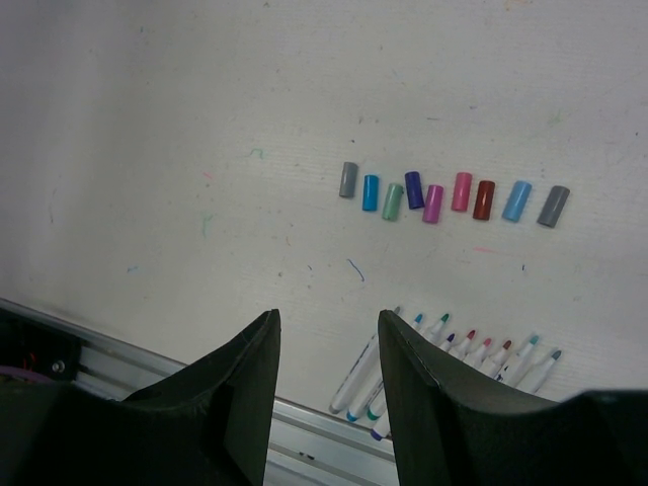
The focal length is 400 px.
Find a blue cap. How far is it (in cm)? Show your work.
Pixel: (520, 191)
Edge pixels: (509, 220), (524, 181)
Size in the image = sqrt((524 - 509)^2 + (220 - 181)^2) = 42 px
True size: about 3.1 cm
Depth = focal length * true size / size in the image = 400 * 3.1 / 42 = 29.5 cm
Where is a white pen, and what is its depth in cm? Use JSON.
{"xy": [534, 379], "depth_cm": 29.7}
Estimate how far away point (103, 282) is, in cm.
45.4
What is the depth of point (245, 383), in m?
0.087
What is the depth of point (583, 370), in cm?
29.4
